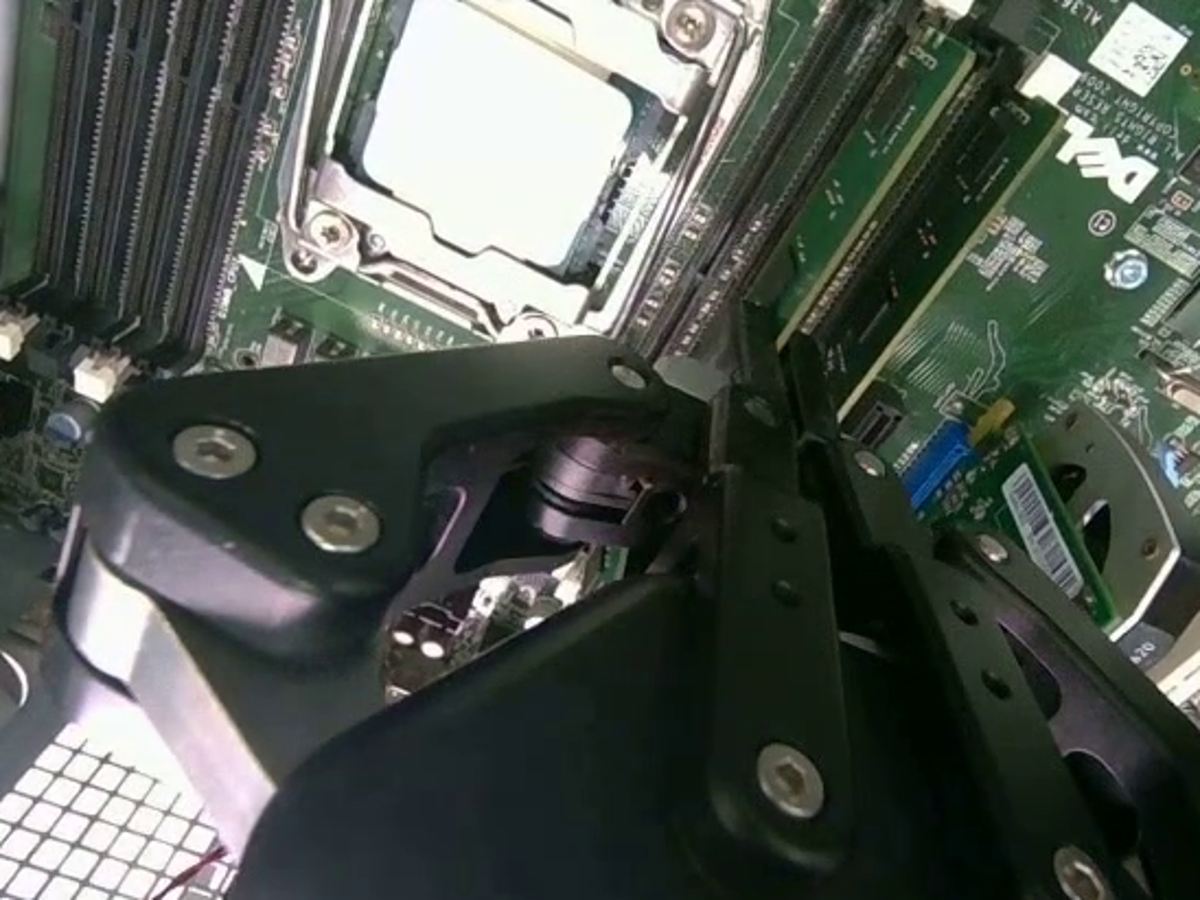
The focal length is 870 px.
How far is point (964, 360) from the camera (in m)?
0.186
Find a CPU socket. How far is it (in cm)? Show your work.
Pixel: (533, 82)
Endpoints: (310, 72), (719, 150)
Size in the image = √((719 − 310)² + (150 − 72)²) = 416 px
Real size ≈ 7.8 cm
Distance from the camera = focal length × real size ÷ size in the image = 870 × 7.8 ÷ 416 = 16.3 cm
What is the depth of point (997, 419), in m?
0.181
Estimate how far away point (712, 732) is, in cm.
6.6
